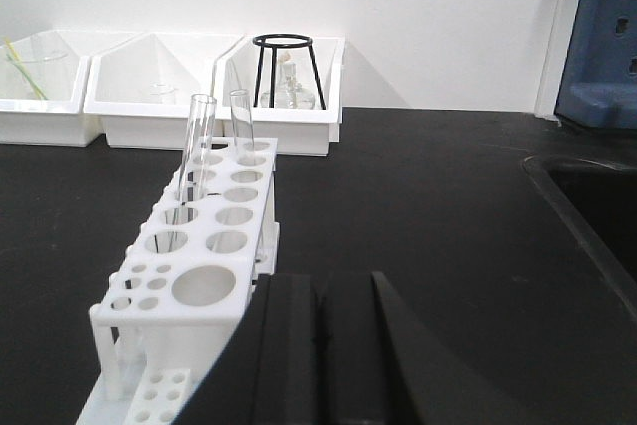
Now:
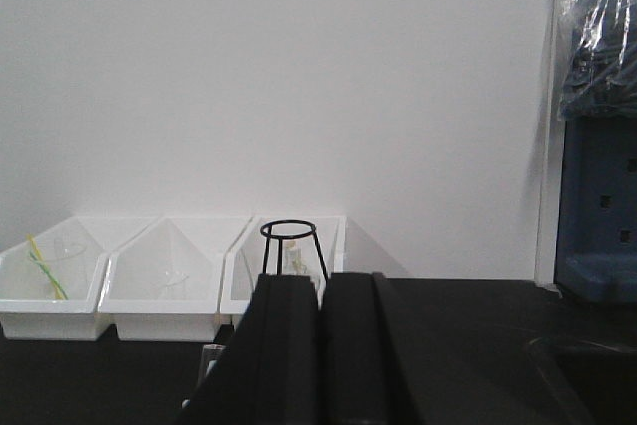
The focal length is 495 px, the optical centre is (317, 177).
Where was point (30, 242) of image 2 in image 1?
[7, 46]
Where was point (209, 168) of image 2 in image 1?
out of view
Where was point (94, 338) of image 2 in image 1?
[83, 144]
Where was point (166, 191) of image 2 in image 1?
[150, 3]
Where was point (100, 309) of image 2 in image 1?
[86, 110]
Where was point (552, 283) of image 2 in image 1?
[552, 114]
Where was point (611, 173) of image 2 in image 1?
out of view
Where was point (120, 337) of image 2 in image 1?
[110, 144]
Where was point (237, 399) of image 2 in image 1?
on the gripper
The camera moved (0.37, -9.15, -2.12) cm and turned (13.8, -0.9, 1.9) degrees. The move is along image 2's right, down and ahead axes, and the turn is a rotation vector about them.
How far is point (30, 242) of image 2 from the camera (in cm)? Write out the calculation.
Match in image 1: (7, 46)
Lens distortion: small
Corrected for the turn = (7, 46) rotated by (-13.8, 0.9, -1.9) degrees = (25, 178)
Disparity in y = 178 − 242 = -64 px
Pixels from centre = 178 − 177 = 1 px
Depth = (focal length × move down − pixels from centre × move ahead) / disparity = (495 × (-9.15) − 1 × (-2.12)) / (-64) = (-4529.25 − (-2.12)) / (-64) = -4527.13 / (-64) = 70.7 cm
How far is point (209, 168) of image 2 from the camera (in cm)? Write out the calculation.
Match in image 1: out of view, so can't triangulate
Depth by eye ≈ 82.2 cm
